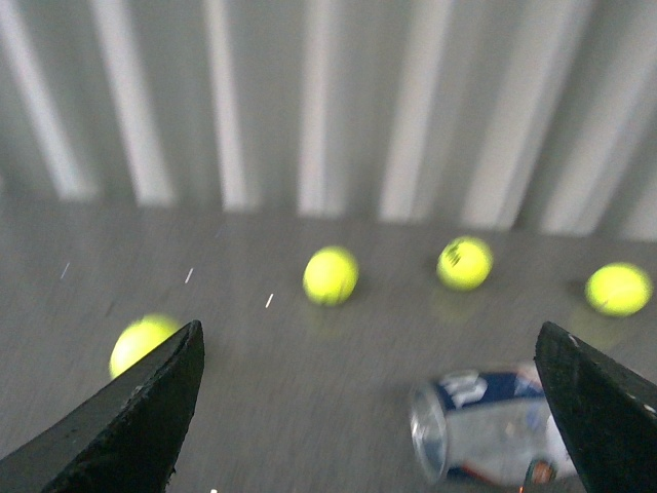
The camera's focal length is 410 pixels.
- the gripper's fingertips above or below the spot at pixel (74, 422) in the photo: above
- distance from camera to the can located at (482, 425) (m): 0.30
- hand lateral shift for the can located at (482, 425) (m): right 0.11
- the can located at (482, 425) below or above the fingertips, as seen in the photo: below
